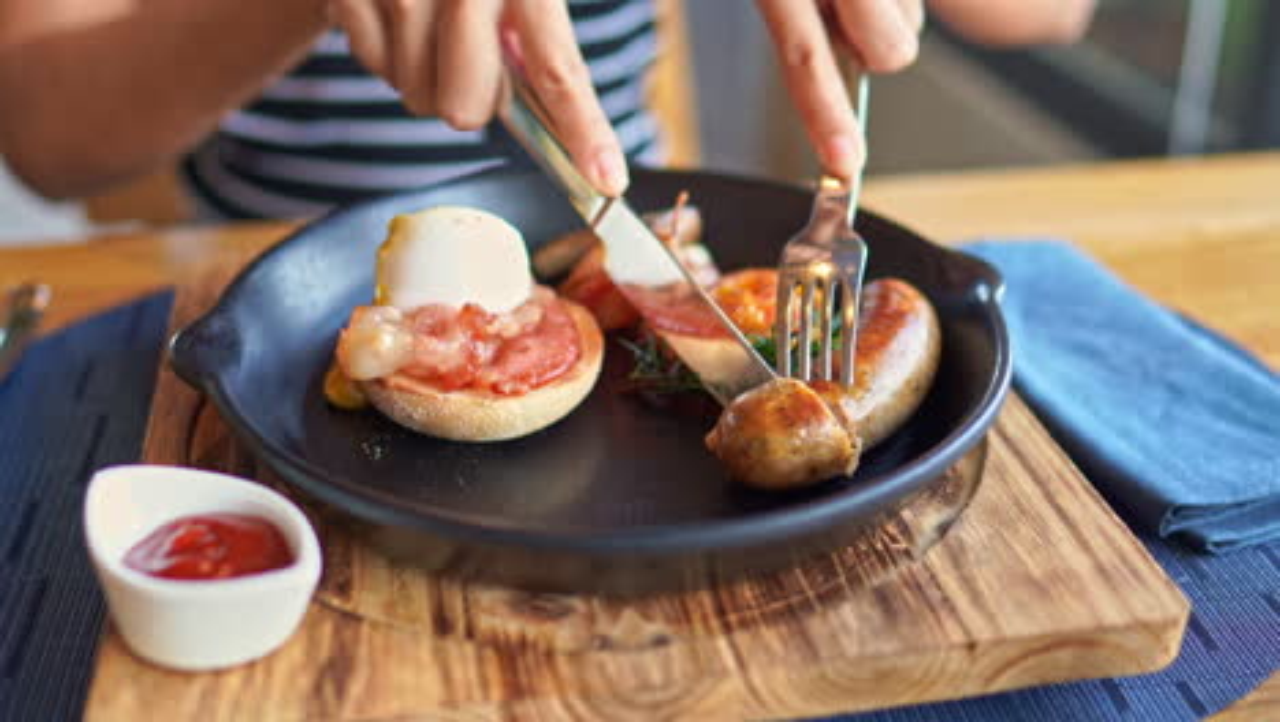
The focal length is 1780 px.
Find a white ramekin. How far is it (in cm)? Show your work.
Location: (195, 603)
Opposite edges: (86, 496), (291, 633)
Size in the image = sqrt((291 - 86)^2 + (633 - 496)^2) = 247 px
Actual size ≈ 6.5 cm
Distance from the camera = focal length * actual size / size in the image = 1780 * 6.5 / 247 = 46.8 cm
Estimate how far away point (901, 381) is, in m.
0.561
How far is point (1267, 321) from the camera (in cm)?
70.6
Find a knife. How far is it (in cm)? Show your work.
Location: (635, 255)
Opposite edges: (504, 91), (748, 389)
Size in the image = sqrt((748 - 504)^2 + (389 - 91)^2) = 385 px
Actual size ≈ 12.8 cm
Distance from the camera = focal length * actual size / size in the image = 1780 * 12.8 / 385 = 59.2 cm
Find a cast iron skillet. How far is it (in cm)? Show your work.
Location: (589, 458)
Opposite edges: (170, 359), (991, 417)
Size in the image = sqrt((991 - 170)^2 + (417 - 359)^2) = 823 px
Actual size ≈ 25.5 cm
Distance from the camera = focal length * actual size / size in the image = 1780 * 25.5 / 823 = 55.2 cm
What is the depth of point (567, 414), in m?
0.581
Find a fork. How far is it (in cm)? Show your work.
Location: (824, 277)
Opposite edges: (805, 378), (862, 75)
Size in the image = sqrt((862 - 805)^2 + (378 - 75)^2) = 308 px
Actual size ≈ 10.2 cm
Distance from the camera = focal length * actual size / size in the image = 1780 * 10.2 / 308 = 58.9 cm
